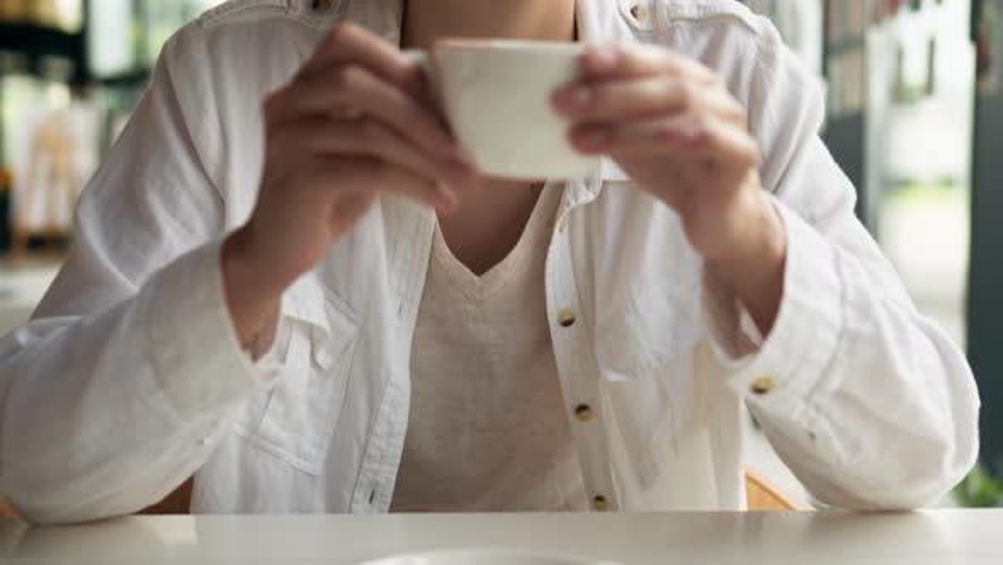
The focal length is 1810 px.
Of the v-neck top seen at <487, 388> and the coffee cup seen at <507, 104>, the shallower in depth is the coffee cup.
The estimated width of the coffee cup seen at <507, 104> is ninety-eight millimetres.
